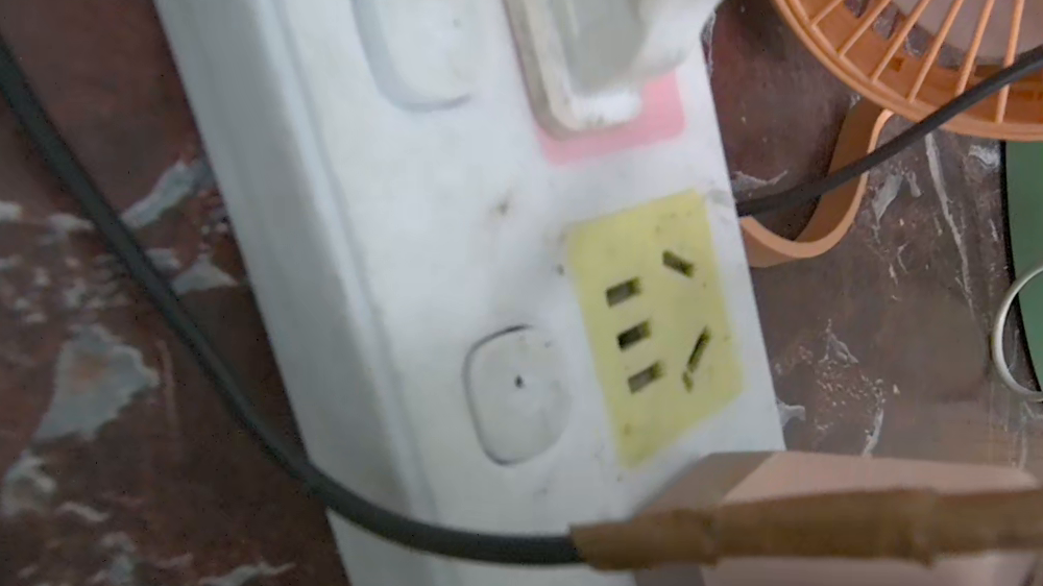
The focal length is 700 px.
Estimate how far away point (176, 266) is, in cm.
9.1
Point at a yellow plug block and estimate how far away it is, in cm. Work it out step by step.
Location: (639, 253)
Opposite edges: (629, 210), (687, 429)
Apparent span = sqrt((687 - 629)^2 + (429 - 210)^2) = 227 px
Physical span ≈ 3.3 cm
Distance = focal length * physical span / apparent span = 700 * 3.3 / 227 = 10.2 cm
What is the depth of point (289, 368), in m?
0.09
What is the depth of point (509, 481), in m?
0.09
